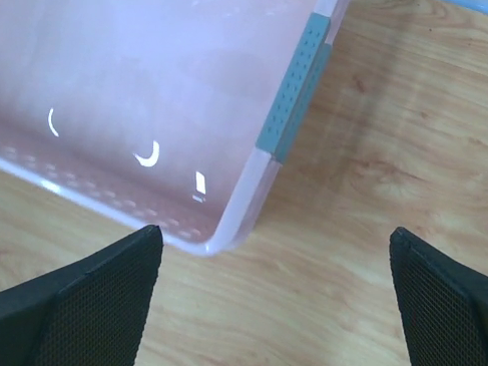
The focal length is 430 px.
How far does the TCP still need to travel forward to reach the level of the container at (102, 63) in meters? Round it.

0.23

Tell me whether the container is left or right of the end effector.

left

